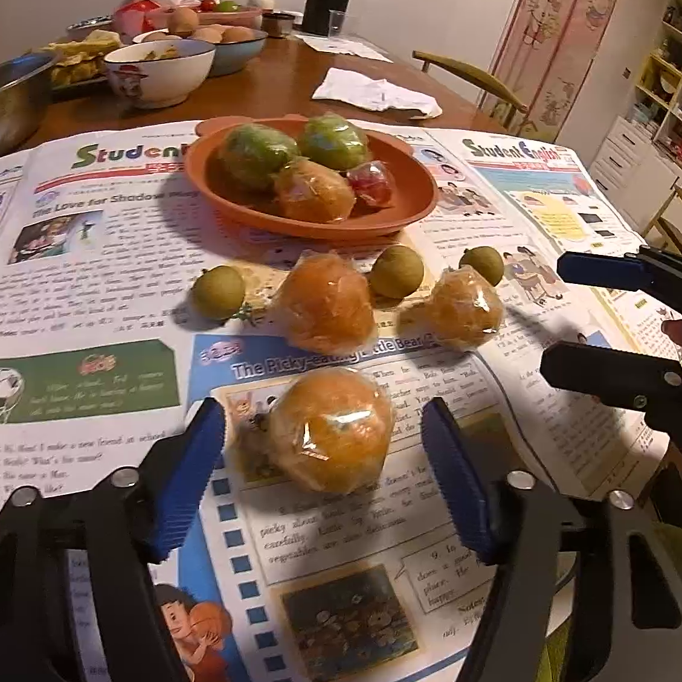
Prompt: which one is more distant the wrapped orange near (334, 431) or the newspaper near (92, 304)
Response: The newspaper is deeper.

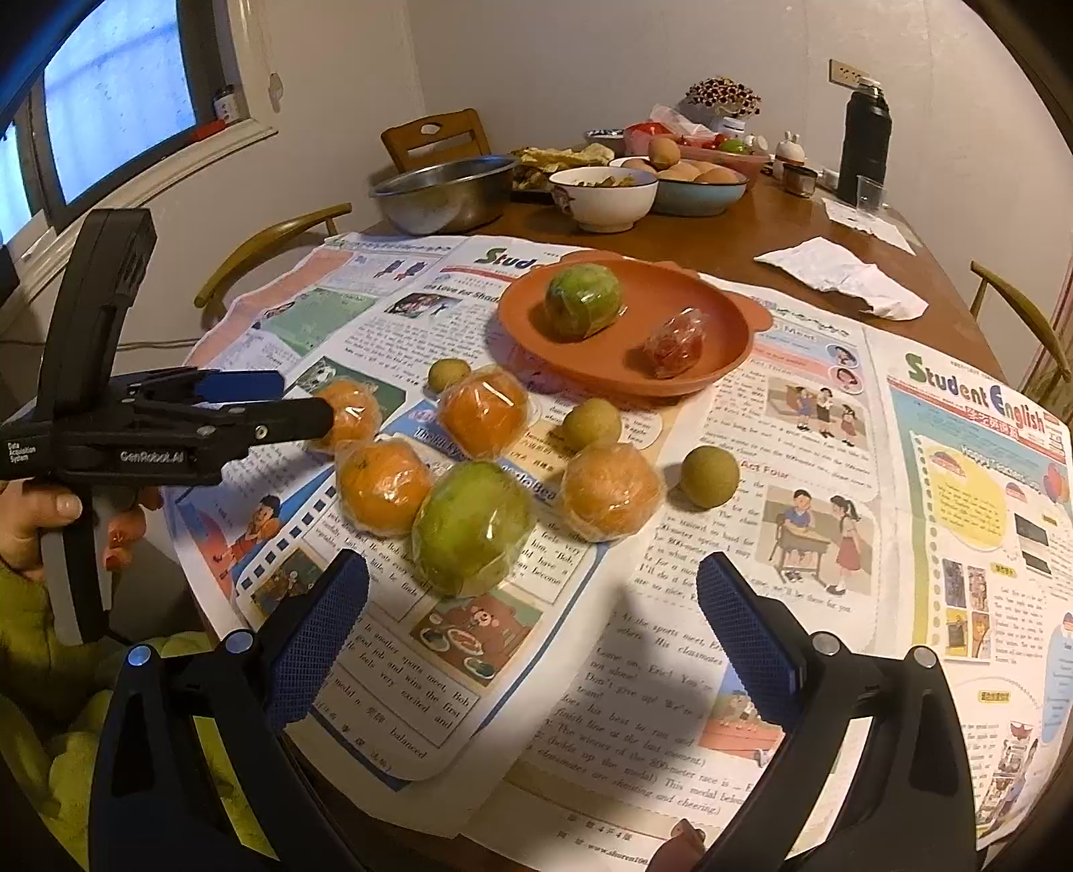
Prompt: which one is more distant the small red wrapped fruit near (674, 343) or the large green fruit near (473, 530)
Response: The small red wrapped fruit is deeper.

